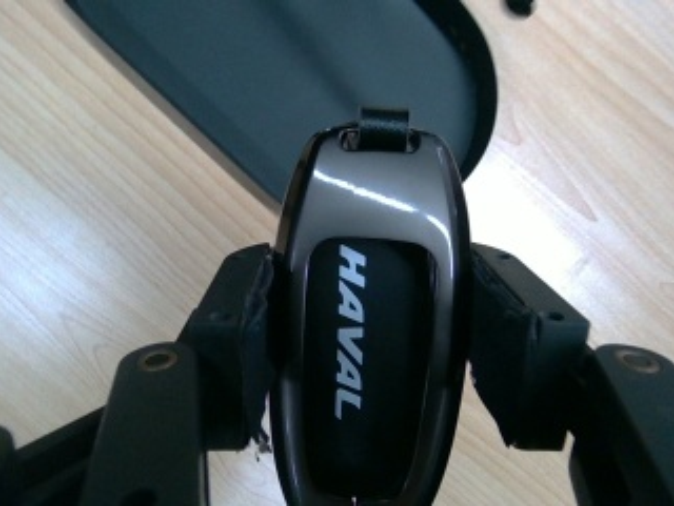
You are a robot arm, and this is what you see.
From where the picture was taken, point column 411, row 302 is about 87 millimeters away.
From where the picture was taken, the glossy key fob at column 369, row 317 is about 87 millimeters away.
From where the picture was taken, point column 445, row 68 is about 287 millimeters away.
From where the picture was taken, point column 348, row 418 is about 90 millimeters away.
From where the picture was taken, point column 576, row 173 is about 298 millimeters away.
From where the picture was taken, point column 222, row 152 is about 286 millimeters away.
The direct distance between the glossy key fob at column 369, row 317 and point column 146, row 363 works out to 40 millimeters.
